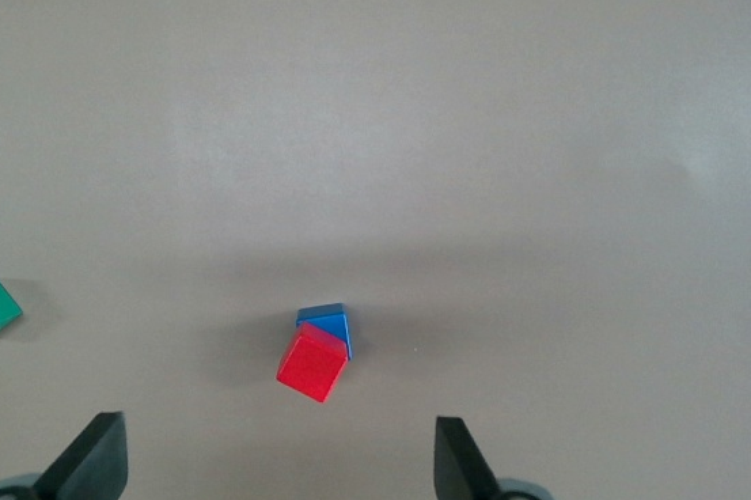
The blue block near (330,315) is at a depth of 522 mm.
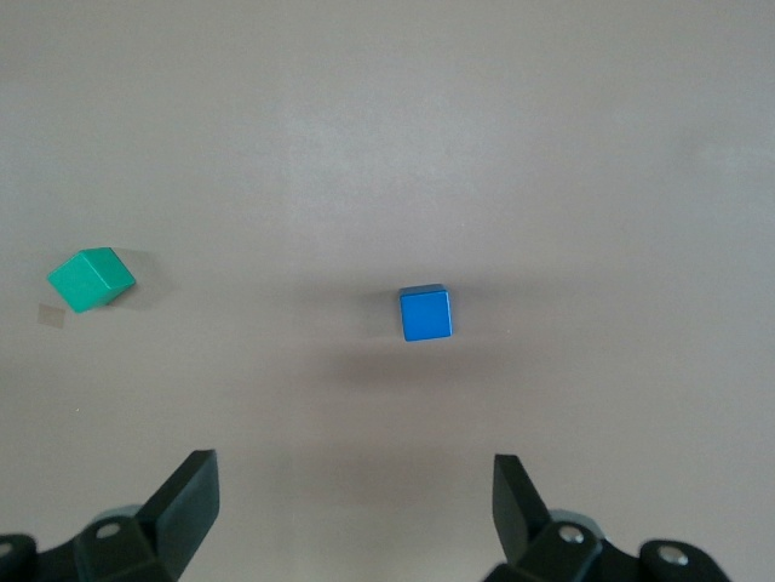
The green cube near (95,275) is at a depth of 477 mm.
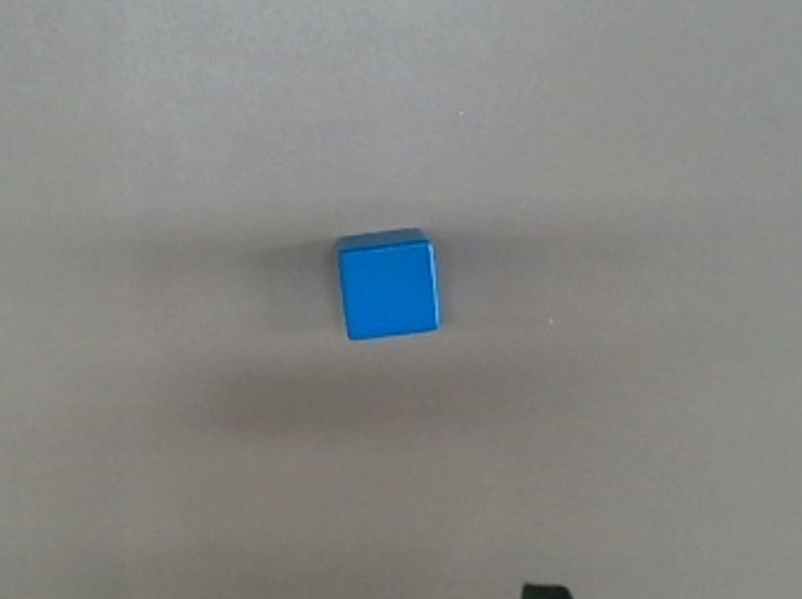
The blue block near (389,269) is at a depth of 484 mm.
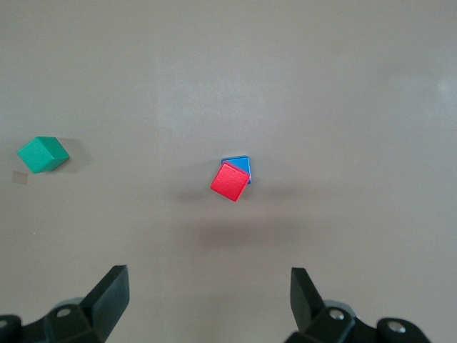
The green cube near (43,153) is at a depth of 489 mm.
